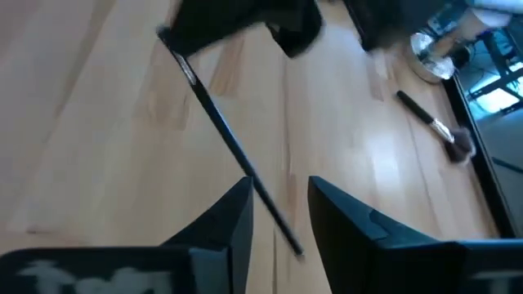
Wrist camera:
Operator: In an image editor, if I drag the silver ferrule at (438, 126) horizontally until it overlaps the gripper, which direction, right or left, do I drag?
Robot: left
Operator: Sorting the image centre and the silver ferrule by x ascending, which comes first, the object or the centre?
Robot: the centre
